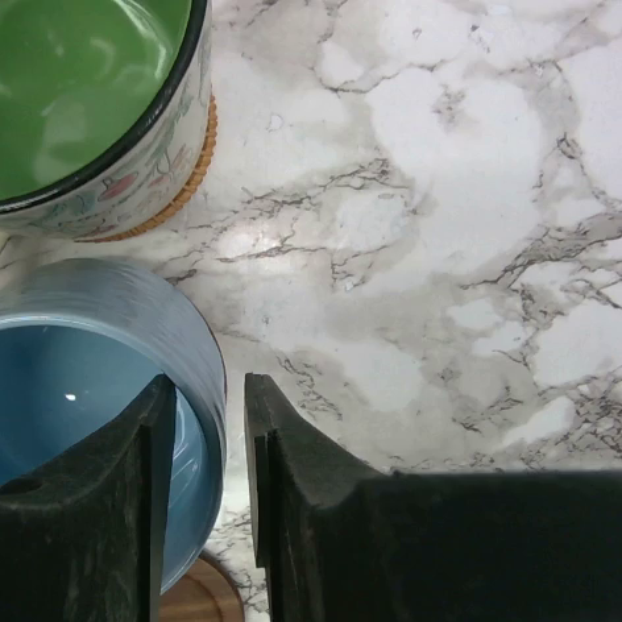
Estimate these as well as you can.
depth reading for the brown coaster @ 203,602: 240 mm
depth reading for the blue cup: 207 mm
depth reading for the green mug: 204 mm
the green mug horizontal side vs hand: left
side shift to align with the blue cup: left 66 mm
